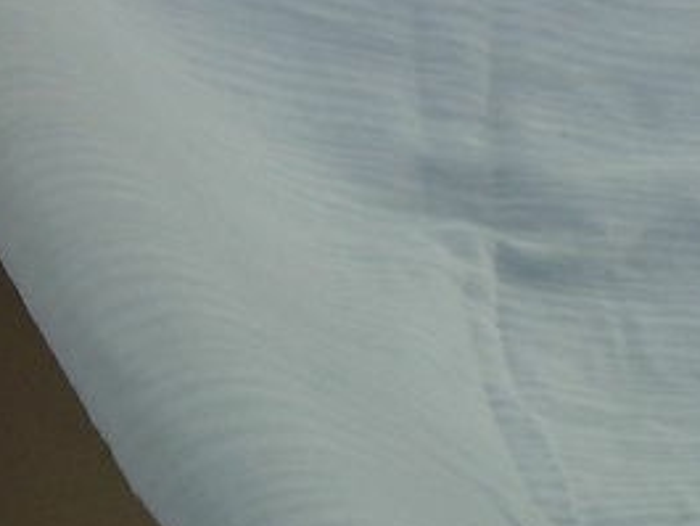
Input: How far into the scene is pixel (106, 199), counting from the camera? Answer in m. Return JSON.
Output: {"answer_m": 0.260}
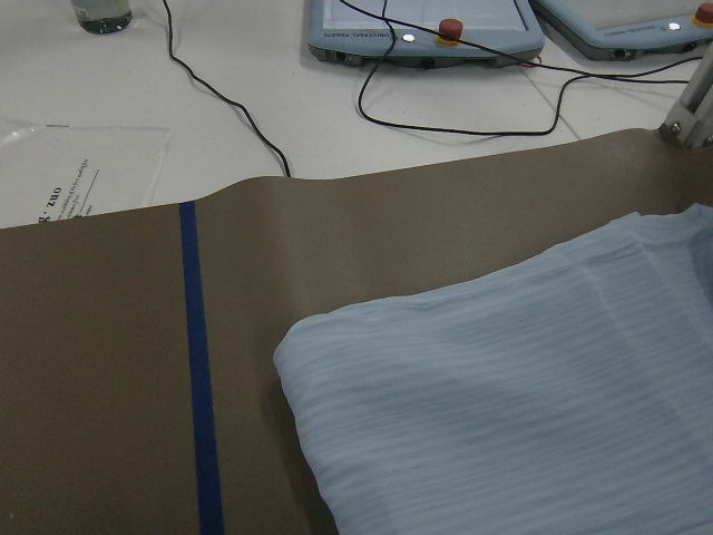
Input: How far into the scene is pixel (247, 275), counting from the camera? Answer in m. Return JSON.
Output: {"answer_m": 0.309}
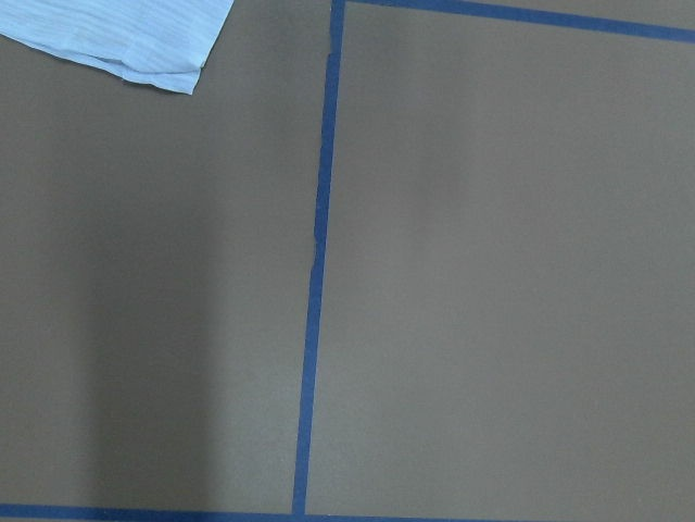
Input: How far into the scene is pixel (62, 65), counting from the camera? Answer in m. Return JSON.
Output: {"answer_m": 0.355}
